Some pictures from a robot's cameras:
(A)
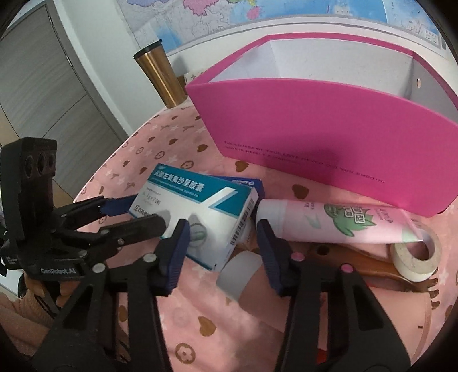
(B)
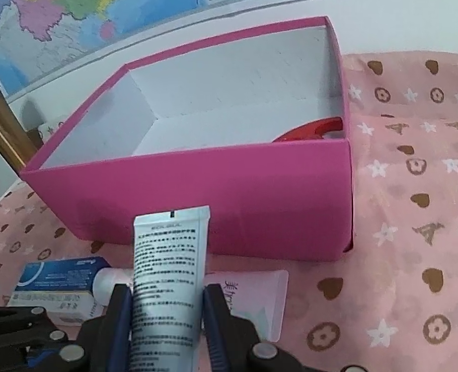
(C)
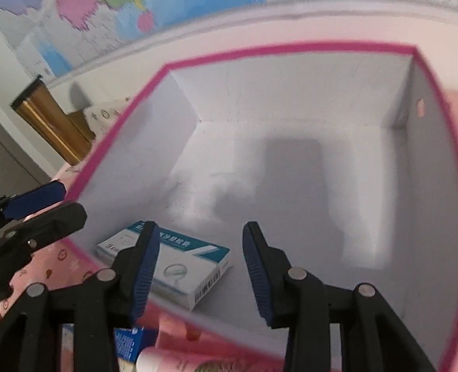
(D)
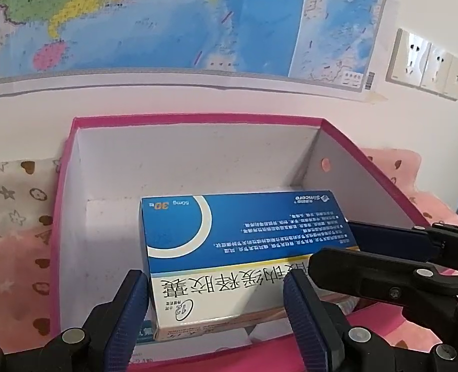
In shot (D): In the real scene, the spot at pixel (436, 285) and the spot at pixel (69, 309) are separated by 183mm, point to point.
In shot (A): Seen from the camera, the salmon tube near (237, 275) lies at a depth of 104mm.
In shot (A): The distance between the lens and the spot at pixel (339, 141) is 106mm.
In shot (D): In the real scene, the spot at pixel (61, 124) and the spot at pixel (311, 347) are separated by 324mm, point to point.
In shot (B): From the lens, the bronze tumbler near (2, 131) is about 456mm away.
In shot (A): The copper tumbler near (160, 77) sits 385mm from the camera.
